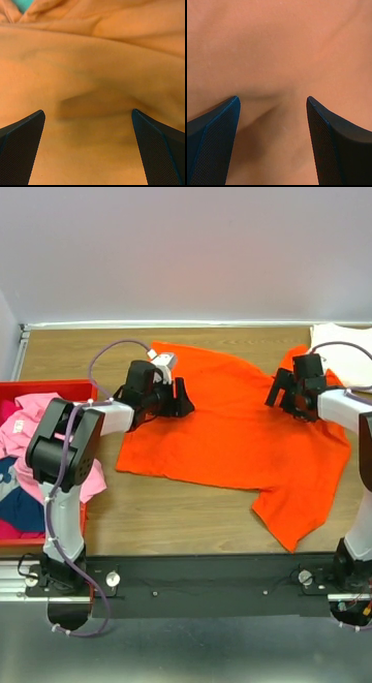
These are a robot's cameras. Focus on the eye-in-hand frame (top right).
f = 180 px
The distance from the fingertips to the cloth @ (278, 37) is 6 centimetres.
